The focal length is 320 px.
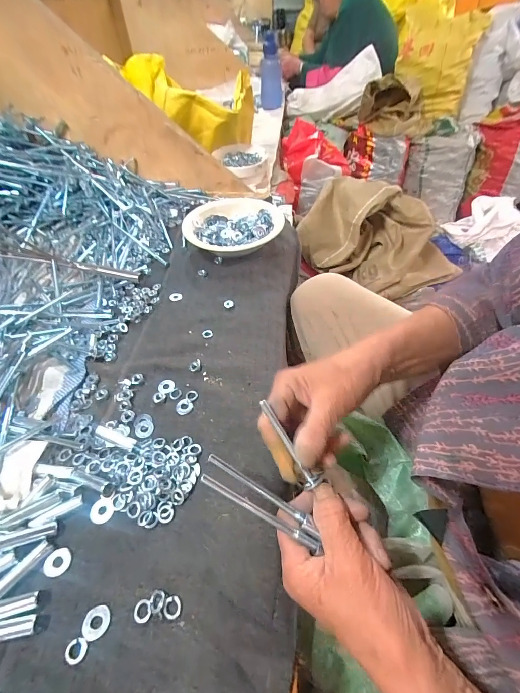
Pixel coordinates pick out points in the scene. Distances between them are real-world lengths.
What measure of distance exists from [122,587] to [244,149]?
34.60 inches

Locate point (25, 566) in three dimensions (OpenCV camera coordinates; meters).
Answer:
(-0.183, 0.172, 0.248)

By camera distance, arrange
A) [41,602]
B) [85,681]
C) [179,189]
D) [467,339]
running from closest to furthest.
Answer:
[85,681] < [41,602] < [467,339] < [179,189]

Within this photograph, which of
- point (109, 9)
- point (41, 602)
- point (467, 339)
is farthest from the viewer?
point (109, 9)

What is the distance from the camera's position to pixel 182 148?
655 mm

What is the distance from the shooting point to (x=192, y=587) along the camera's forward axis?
23.5 cm

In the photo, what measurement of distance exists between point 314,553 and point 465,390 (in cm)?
16.4

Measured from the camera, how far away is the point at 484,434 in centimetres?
21.4

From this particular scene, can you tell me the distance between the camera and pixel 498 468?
0.20m

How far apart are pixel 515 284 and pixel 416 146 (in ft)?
5.00

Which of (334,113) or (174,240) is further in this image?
(334,113)

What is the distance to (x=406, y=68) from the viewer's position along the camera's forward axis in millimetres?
1428

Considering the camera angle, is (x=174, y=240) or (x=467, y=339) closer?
(x=467, y=339)

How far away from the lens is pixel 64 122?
0.66m

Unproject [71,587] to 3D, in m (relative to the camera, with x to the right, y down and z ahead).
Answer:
(-0.145, 0.185, 0.243)

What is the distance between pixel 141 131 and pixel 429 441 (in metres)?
0.74

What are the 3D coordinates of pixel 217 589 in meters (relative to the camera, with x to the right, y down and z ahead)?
(-0.031, 0.178, 0.232)

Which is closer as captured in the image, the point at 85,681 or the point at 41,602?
the point at 85,681

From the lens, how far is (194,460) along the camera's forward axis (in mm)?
307

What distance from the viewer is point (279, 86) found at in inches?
56.40

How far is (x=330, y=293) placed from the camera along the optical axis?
0.49 m

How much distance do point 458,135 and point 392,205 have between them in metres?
1.06

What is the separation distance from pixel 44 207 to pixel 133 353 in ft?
1.39
